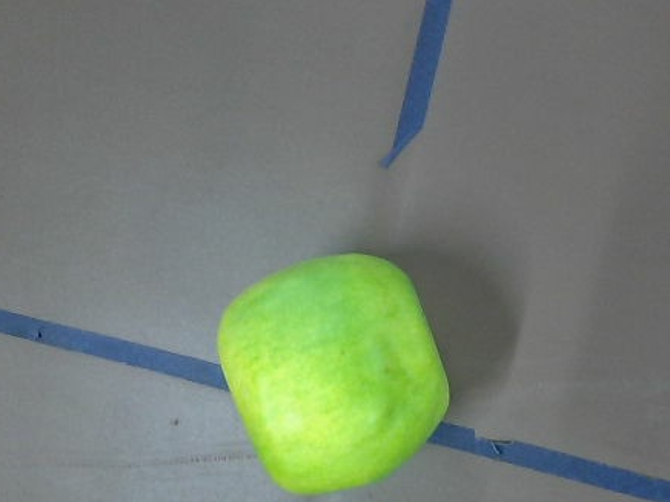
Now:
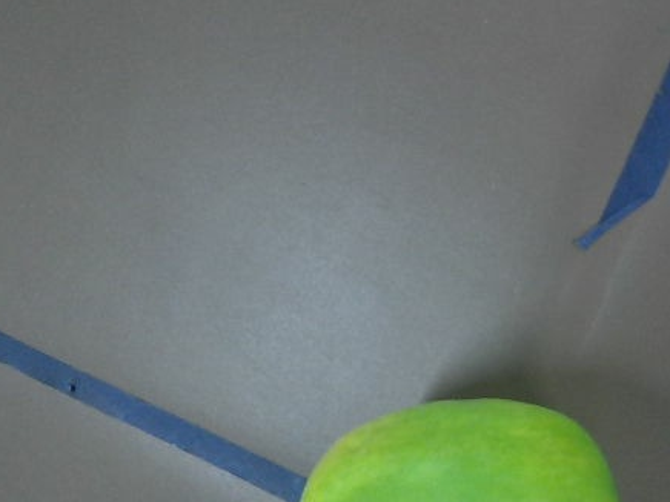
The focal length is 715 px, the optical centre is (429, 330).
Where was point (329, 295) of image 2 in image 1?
[223, 228]
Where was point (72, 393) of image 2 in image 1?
[39, 339]
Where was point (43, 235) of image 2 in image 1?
[6, 223]
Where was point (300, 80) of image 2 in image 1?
[184, 86]
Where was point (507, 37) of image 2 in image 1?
[315, 41]
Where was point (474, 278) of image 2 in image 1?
[319, 199]
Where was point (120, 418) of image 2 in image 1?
[79, 350]
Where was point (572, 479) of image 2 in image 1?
[381, 275]
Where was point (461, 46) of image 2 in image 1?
[287, 50]
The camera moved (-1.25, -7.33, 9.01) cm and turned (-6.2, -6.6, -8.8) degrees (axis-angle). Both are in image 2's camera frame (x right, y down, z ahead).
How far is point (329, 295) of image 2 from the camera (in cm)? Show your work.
Match in image 1: (223, 228)
Lens distortion: small
Corrected for the turn = (223, 228) rotated by (6.2, 6.6, 8.8) degrees = (329, 127)
Parallax in y = 127 - 295 = -168 px
Pixels from centre = 127 - 330 = -203 px
Depth = (focal length × move down - pixels from centre × move ahead) / parallax = (715 × (-7.33) - (-203) × 9.01) / (-168) = (-5240.95 - (-1829.03)) / (-168) = -3411.92 / (-168) = 20.3 cm
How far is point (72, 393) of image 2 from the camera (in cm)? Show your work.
Match in image 1: (39, 339)
Lens distortion: small
Corrected for the turn = (39, 339) rotated by (6.2, 6.6, 8.8) degrees = (146, 212)
Parallax in y = 212 - 393 = -181 px
Pixels from centre = 212 - 330 = -118 px
Depth = (focal length × move down - pixels from centre × move ahead) / parallax = (715 × (-7.33) - (-118) × 9.01) / (-181) = (-5240.95 - (-1063.18)) / (-181) = -4177.77 / (-181) = 23.1 cm
